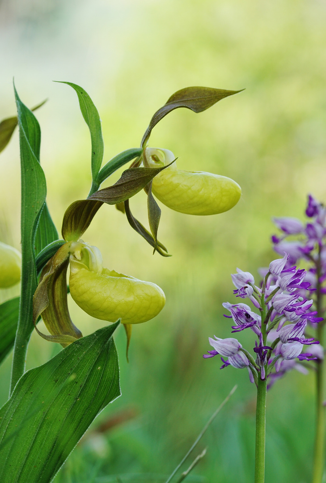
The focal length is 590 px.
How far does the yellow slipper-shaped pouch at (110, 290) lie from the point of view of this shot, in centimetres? 20.2
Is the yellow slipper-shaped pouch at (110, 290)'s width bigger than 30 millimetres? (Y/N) N
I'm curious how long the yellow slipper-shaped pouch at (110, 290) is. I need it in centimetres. 3.4
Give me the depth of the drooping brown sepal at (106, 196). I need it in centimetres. 19.3
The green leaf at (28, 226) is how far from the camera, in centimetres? 19.7
